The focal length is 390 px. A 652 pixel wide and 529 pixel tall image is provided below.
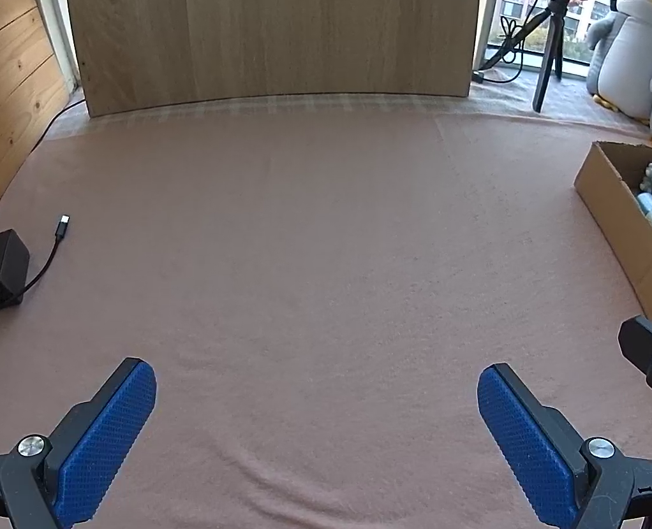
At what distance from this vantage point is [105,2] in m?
0.36

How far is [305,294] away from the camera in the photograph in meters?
0.29

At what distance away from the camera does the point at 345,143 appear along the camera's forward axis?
412 mm

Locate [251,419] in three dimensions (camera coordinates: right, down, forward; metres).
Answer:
(-0.047, 0.100, 0.236)

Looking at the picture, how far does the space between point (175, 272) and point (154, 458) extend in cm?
15.0

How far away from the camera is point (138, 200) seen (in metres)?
0.36

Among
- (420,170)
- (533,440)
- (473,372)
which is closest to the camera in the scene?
(533,440)

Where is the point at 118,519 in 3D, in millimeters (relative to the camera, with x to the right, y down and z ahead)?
(-130, 164, 186)

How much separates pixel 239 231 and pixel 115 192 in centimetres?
15.5

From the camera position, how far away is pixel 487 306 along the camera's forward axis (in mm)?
290

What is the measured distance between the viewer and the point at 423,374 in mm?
257

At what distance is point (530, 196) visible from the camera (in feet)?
1.21

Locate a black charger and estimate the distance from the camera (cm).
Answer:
[1,265], 25.5 cm

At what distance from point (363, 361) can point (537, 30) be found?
0.63 m

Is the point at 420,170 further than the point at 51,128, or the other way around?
the point at 51,128

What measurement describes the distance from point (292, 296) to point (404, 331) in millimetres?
87

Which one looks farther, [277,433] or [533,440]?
[277,433]

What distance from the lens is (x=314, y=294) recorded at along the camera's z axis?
29.5 centimetres

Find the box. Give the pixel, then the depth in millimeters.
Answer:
(628,220), 294 millimeters
